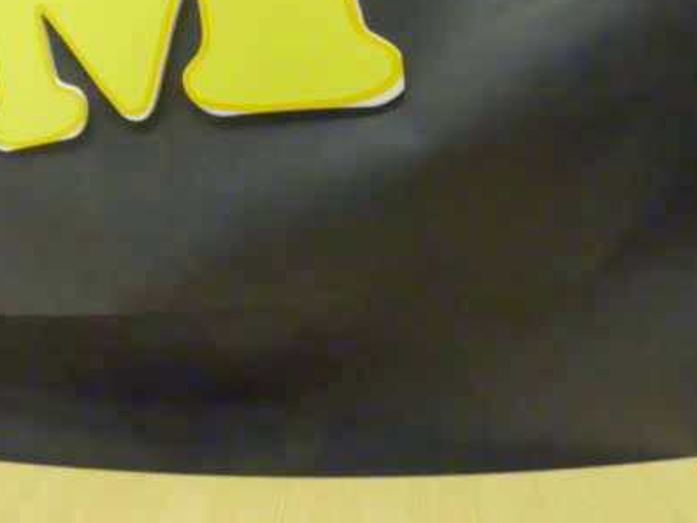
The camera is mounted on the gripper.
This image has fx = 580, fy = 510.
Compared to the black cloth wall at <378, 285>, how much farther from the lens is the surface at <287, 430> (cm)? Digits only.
6.2
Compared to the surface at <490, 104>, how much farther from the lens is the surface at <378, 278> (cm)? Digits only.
6.2
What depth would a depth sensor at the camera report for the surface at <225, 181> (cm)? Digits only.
39.4
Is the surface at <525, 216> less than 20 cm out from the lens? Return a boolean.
False
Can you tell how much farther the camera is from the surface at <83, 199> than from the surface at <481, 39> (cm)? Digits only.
7.7
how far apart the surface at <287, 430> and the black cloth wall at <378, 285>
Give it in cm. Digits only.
18.0
